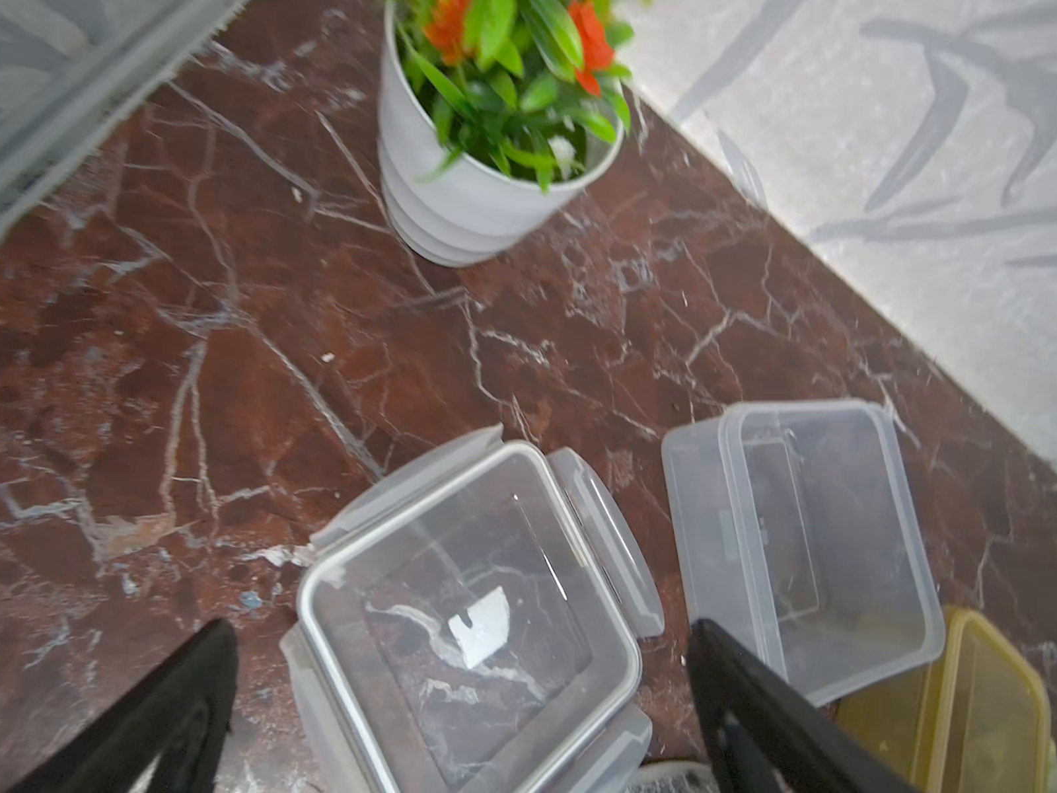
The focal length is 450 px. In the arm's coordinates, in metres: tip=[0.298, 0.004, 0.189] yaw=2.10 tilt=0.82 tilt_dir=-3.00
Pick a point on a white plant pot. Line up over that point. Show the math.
White plant pot: at (461, 216)
Going straight down, the gripper lands at: (349, 571)
Error right in the image ≈ 0.036 m
Error up in the image ≈ 0.172 m
Image right, in the arm's axes = (cos(yaw), sin(yaw)) = (cos(2.10), sin(2.10)) = (-0.505, 0.863)
Image up, in the arm's axes = (-sin(yaw), cos(yaw)) = (-0.863, -0.505)
Move = error right × image right + error up × image up = 0.036 × (-0.505, 0.863) + 0.172 × (-0.863, -0.505) = (-0.167, -0.056) m
Goal = tip + move = (0.298, 0.004) + (-0.167, -0.056) = (0.131, -0.052) m
Length of the move = √((-0.167)² + (-0.056)²) = 0.176 m
Already lined up (within 0.02 m)? 0.176 ≥ 0.02, so no
